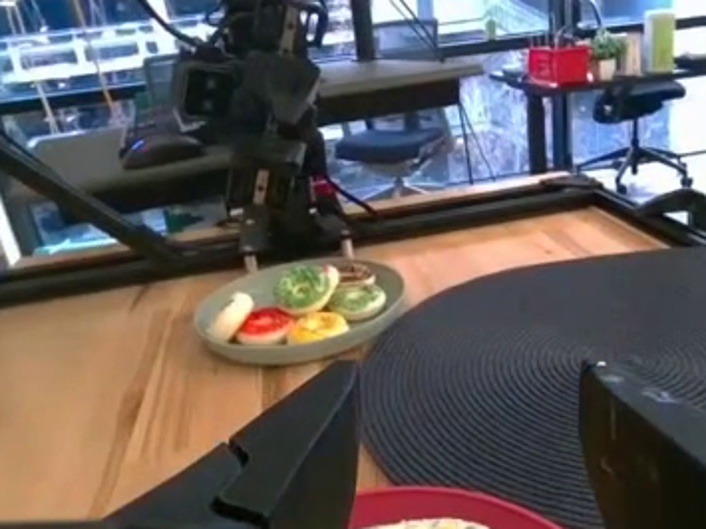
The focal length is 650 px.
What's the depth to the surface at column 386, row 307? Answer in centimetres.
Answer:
About 56.1 cm from the camera.
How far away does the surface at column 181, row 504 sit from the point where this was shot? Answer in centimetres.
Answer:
The depth is 6.1 cm.
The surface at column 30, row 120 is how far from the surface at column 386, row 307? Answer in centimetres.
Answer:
365.4 cm or so.
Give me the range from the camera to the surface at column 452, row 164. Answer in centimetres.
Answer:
It's about 332.5 cm away.
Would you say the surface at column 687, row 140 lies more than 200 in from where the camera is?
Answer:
Nope.
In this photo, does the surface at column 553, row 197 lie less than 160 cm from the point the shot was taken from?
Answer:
Yep.
